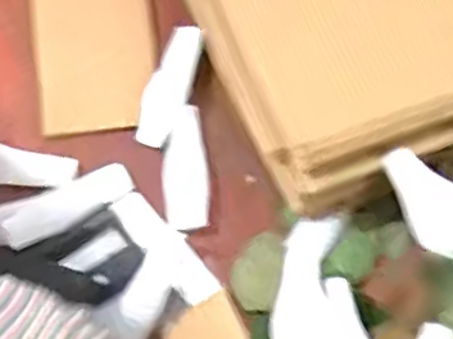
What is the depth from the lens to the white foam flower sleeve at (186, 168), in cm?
46.9
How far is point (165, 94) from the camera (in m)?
0.47
